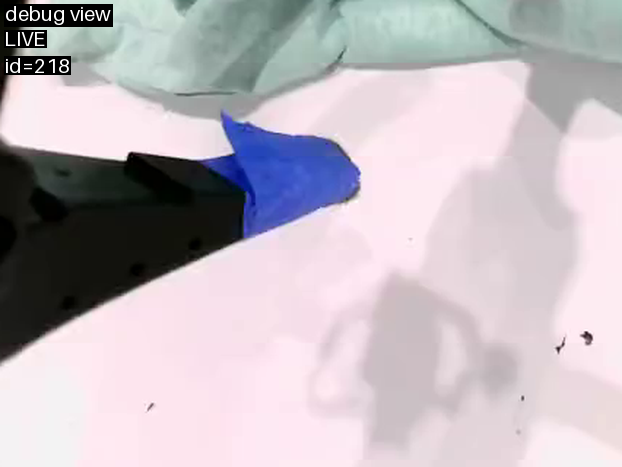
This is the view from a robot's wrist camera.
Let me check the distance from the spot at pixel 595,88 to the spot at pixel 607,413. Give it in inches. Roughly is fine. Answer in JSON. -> {"estimate_in": 3}
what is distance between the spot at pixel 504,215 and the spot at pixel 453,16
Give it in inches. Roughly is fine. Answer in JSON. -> {"estimate_in": 2}
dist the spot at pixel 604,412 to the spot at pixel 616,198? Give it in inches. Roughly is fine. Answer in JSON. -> {"estimate_in": 2}
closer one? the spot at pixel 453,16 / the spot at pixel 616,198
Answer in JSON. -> {"estimate": "spot at pixel 616,198"}
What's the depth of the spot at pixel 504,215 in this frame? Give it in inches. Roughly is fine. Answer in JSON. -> {"estimate_in": 6}
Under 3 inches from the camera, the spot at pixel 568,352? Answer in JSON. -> {"estimate": false}
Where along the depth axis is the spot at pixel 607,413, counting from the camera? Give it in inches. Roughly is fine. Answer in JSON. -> {"estimate_in": 5}
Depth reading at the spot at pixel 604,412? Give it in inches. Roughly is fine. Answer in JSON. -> {"estimate_in": 5}
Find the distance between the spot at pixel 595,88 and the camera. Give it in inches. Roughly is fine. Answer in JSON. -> {"estimate_in": 5}
